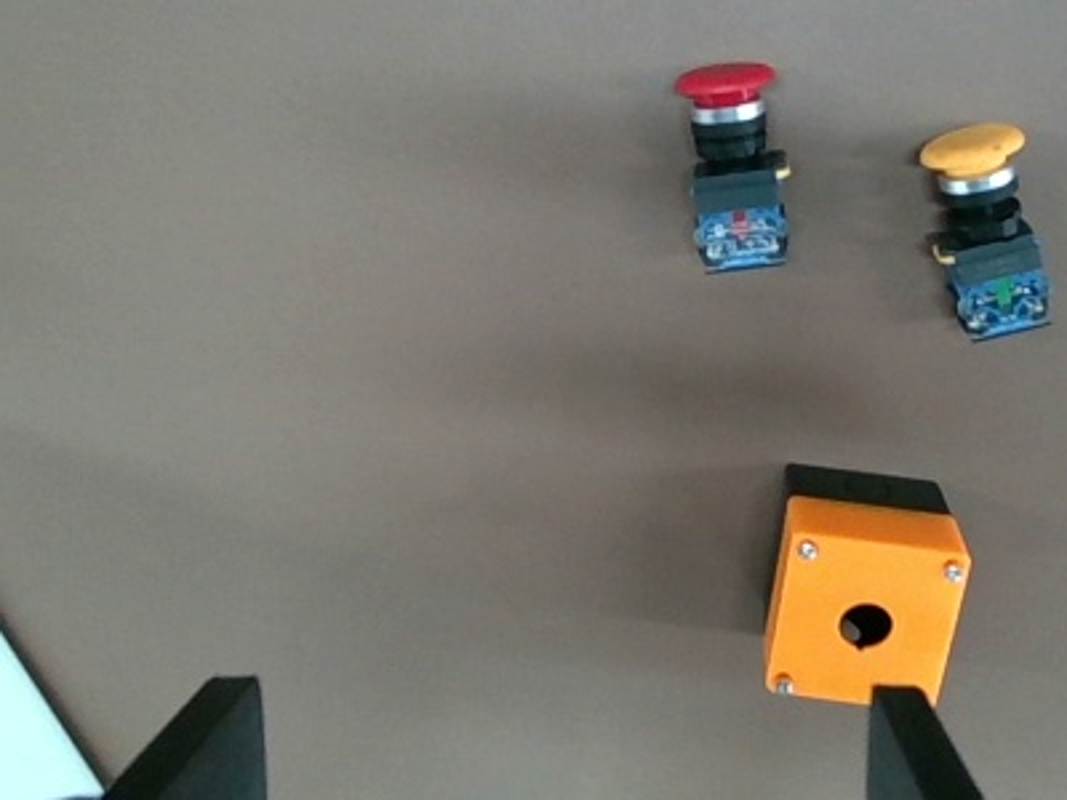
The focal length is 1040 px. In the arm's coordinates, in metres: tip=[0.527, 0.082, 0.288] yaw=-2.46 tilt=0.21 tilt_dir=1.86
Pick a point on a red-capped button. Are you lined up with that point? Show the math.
Red-capped button: pixel (718, 84)
Spot straight below the gripper: (667, 263)
Error right in the picture ≈ 0.021 m
Error up in the picture ≈ 0.077 m
Picture right, in the arm's axes = (cos(yaw), sin(yaw)) = (cos(-2.46), sin(-2.46)) = (-0.777, -0.630)
Picture up, in the arm's axes = (-sin(yaw), cos(yaw)) = (0.630, -0.777)
Move = error right × picture right + error up × picture up = 0.021 × (-0.777, -0.630) + 0.077 × (0.630, -0.777) = (0.032, -0.073) m
Goal = tip + move = (0.527, 0.082) + (0.032, -0.073) = (0.559, 0.009) m
Length of the move = √(0.032² + (-0.073)²) = 0.080 m
Lined up (within 0.02 m)? 0.080 ≥ 0.02, so no
